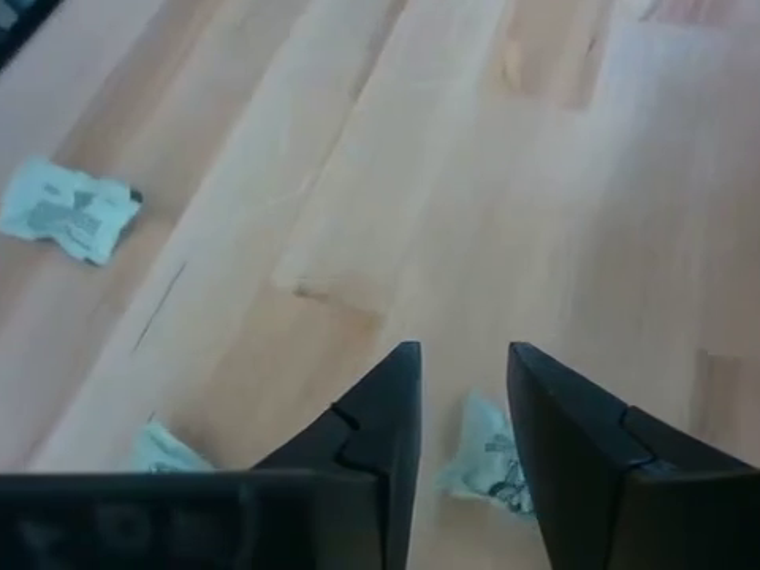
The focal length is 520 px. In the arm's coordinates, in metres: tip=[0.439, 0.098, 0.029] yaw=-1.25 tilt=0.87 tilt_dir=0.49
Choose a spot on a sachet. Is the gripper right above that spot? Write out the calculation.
Sachet: pixel (480, 456)
Where the gripper would land: (488, 409)
Error right in the image ≈ -0.002 m
Error up in the image ≈ -0.013 m
Image right, in the arm's axes = (cos(yaw), sin(yaw)) = (cos(-1.25), sin(-1.25)) = (0.315, -0.949)
Image up, in the arm's axes = (-sin(yaw), cos(yaw)) = (0.949, 0.315)
Move = error right * image right + error up * image up = -0.002 * (0.315, -0.949) + (-0.013) * (0.949, 0.315) = (-0.013, -0.002) m
Goal = tip + move = (0.439, 0.098) + (-0.013, -0.002) = (0.426, 0.096) m
Distance to move = sqrt((-0.013)^2 + (-0.002)^2) = 0.013 m
Lined up (within 0.02 m)? 0.013 < 0.02, so yes
